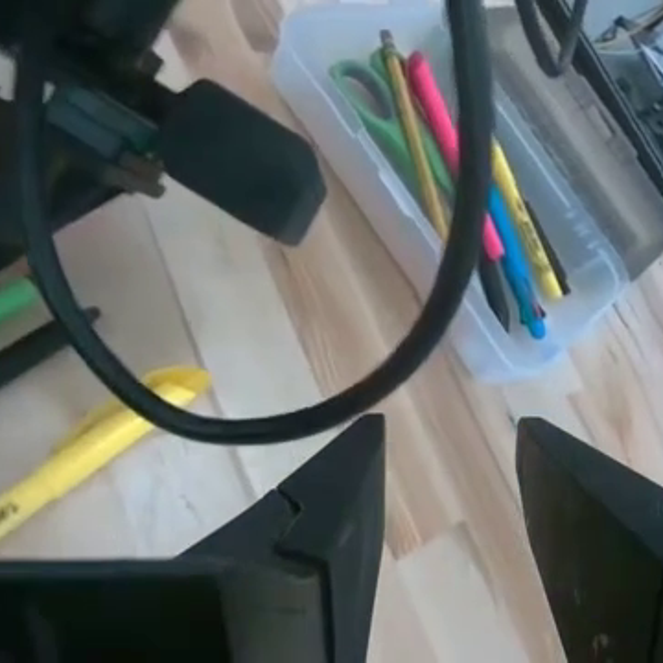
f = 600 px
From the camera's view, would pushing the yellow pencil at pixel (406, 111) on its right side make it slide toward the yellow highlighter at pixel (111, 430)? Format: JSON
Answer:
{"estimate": "yes"}
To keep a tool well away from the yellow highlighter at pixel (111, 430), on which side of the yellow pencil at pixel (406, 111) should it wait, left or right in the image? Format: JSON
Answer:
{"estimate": "right"}
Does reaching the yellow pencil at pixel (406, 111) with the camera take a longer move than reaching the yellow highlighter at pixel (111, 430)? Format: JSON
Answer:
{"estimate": "yes"}
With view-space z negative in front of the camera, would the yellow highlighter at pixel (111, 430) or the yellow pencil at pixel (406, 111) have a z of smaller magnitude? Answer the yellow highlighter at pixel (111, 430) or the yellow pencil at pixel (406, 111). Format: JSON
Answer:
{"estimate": "the yellow highlighter"}
